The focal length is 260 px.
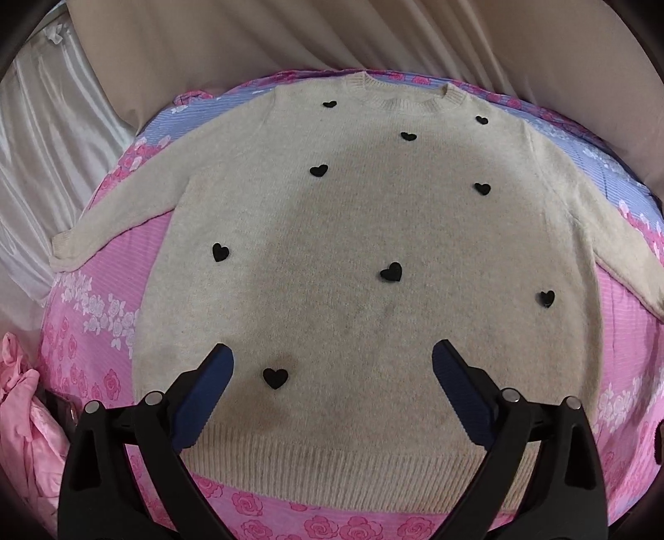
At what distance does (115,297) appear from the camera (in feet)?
0.794

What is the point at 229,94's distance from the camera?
38.8 centimetres

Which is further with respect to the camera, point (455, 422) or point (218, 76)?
point (218, 76)

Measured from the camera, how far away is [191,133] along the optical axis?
13.12 inches

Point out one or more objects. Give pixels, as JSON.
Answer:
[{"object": "bed", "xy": [104, 299]}]

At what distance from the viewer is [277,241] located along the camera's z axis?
0.232 metres

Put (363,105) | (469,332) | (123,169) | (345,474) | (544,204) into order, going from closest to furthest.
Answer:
(345,474) → (469,332) → (544,204) → (363,105) → (123,169)

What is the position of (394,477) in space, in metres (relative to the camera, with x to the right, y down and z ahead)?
(0.049, 0.161, 0.148)

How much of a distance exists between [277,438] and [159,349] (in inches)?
5.48

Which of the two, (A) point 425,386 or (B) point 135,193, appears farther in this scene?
(B) point 135,193

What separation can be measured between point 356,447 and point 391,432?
0.029m

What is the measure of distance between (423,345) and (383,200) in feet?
0.458

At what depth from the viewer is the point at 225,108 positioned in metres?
0.366

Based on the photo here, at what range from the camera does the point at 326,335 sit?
0.196 meters

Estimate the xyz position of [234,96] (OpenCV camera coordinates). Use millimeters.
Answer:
(-184, -333, 377)

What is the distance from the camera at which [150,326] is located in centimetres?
20.7

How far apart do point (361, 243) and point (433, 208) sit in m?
0.083

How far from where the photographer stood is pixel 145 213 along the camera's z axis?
0.283 metres
